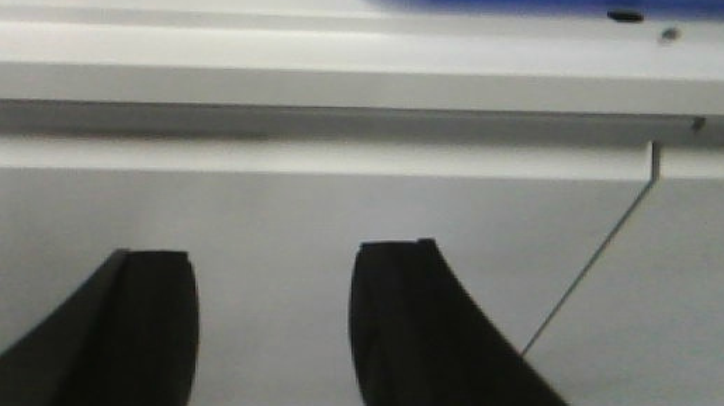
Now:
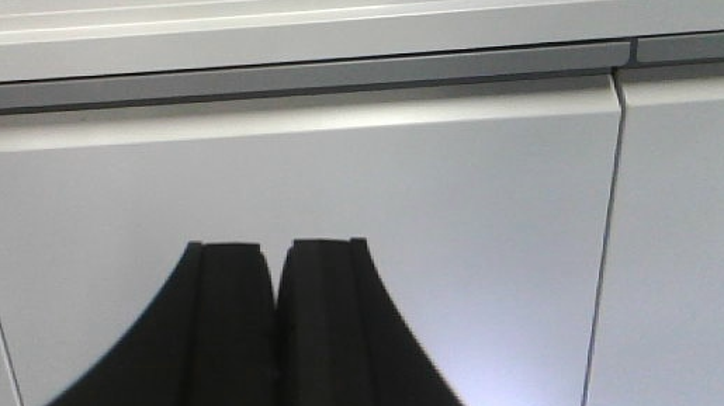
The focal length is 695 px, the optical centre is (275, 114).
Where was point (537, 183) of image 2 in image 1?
[526, 231]
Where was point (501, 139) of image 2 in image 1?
[498, 197]
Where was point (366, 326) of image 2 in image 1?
on the gripper
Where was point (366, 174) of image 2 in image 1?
[329, 217]
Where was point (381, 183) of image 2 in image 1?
[346, 225]
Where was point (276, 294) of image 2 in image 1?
on the gripper
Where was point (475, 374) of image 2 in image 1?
hidden
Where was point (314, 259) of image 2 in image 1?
on the gripper
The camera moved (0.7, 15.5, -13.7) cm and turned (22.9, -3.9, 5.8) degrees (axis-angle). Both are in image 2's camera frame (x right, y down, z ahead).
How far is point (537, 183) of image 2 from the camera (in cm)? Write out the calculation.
Match in image 1: (526, 231)
Lens distortion: small
Without the rotation = (526, 231) rotated by (-22.9, 3.9, -5.8) degrees = (656, 528)
Shift in y = 528 - 183 = 345 px
Pixels from centre = 528 - 114 = 414 px
Depth = (focal length * move down - pixels from centre * move ahead) / shift = (695 * 15.5 - 414 * (-13.7)) / 345 = (10772.5 - (-5671.8)) / 345 = 16444.3 / 345 = 47.7 cm
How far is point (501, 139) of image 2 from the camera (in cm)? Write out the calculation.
Match in image 1: (498, 197)
Lens distortion: small
Without the rotation = (498, 197) rotated by (-22.9, 3.9, -5.8) degrees = (611, 486)
Shift in y = 486 - 139 = 347 px
Pixels from centre = 486 - 114 = 372 px
Depth = (focal length * move down - pixels from centre * move ahead) / shift = (695 * 15.5 - 372 * (-13.7)) / 347 = (10772.5 - (-5096.4)) / 347 = 15868.9 / 347 = 45.7 cm
